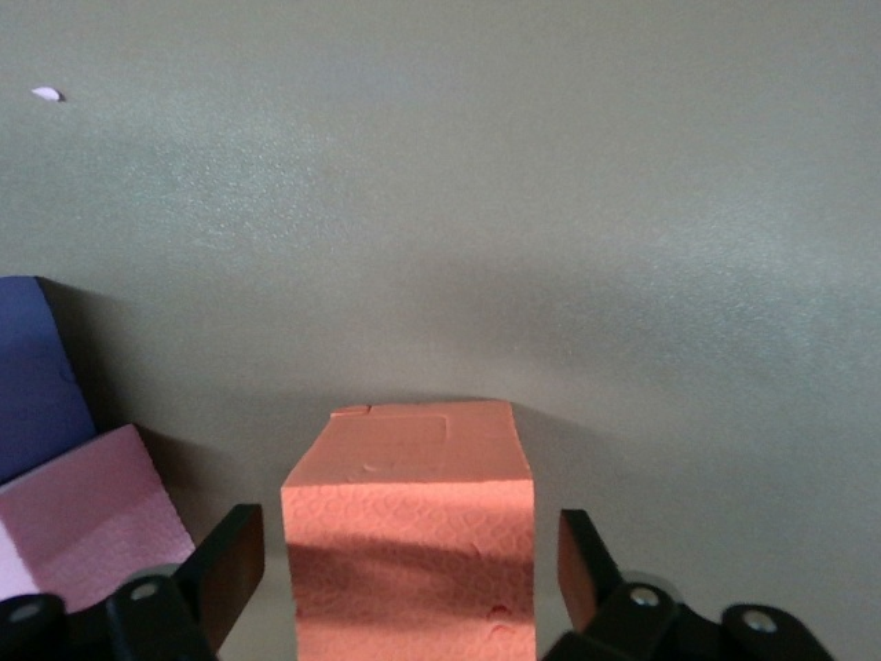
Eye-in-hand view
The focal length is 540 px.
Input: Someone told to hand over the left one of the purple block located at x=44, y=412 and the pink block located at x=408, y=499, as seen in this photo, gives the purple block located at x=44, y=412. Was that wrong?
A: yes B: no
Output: B
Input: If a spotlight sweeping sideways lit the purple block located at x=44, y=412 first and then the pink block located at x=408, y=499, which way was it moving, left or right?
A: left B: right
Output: B
